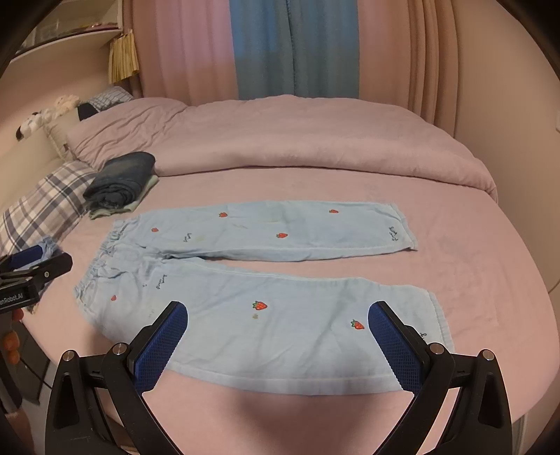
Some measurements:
Is point (x=292, y=289) farther from the camera than point (x=245, y=421)? -> Yes
Is it point (x=288, y=383) or point (x=310, y=235) that's closer to the camera? Reply in plain English. -> Weighing point (x=288, y=383) against point (x=310, y=235) for camera distance, the nearer is point (x=288, y=383).
Tell which is farther away: point (x=303, y=66) or point (x=223, y=99). Reply in plain English. -> From the camera's viewpoint, the farther of point (x=303, y=66) and point (x=223, y=99) is point (x=223, y=99).
How long would a straight line from point (x=292, y=289) to point (x=288, y=383) be? Reply in plain English. -> Measured point to point, point (x=292, y=289) and point (x=288, y=383) are 121 millimetres apart.
I need to know: is point (x=343, y=101) over 2000 millimetres from the camera? -> No
